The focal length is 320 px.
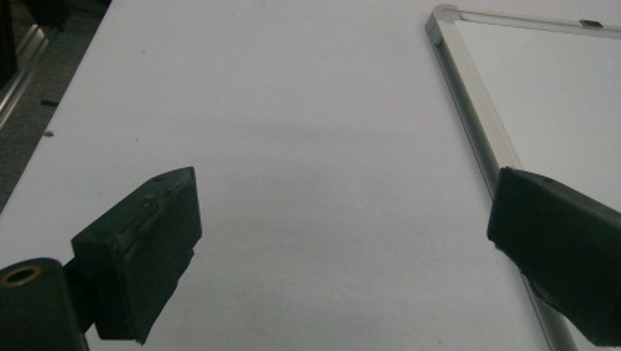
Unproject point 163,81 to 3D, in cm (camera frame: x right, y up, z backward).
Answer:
(-8.7, 5.6, -18.7)

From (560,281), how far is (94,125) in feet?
0.655

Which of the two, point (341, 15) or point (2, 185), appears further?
point (2, 185)

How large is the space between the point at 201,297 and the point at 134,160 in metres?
0.077

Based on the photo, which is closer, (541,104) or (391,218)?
(391,218)

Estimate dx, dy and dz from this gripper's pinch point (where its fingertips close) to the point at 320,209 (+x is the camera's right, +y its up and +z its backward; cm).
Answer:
(-0.5, -0.9, -4.3)

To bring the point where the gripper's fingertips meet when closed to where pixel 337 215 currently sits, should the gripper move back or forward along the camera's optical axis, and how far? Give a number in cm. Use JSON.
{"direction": "forward", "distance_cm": 4.3}

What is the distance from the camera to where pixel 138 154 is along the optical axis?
0.518 ft

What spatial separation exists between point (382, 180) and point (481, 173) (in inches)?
2.43

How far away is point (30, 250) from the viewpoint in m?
0.127

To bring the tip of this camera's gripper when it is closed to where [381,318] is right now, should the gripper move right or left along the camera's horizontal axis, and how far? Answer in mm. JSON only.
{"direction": "right", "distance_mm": 20}

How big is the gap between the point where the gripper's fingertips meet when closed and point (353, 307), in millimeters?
53

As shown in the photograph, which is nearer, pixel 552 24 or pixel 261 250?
pixel 261 250

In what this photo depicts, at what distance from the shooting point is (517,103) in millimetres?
213

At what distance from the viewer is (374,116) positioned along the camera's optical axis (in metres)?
0.197

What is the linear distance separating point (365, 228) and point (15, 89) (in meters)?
1.284

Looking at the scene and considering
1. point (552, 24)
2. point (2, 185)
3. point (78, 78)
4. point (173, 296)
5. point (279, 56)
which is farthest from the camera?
point (2, 185)

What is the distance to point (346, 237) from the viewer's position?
0.495 feet

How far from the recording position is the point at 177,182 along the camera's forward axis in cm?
8.2

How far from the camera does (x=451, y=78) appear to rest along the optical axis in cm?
22.3

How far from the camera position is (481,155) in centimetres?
18.8

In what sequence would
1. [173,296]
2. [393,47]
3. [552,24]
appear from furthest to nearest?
[552,24], [393,47], [173,296]

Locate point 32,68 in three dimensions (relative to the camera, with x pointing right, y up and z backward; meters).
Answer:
(-0.921, 0.358, -1.046)

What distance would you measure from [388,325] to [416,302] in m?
0.017

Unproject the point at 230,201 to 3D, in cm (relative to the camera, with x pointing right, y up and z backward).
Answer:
(-3.8, -1.2, -15.2)

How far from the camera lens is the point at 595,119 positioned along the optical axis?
21.5cm
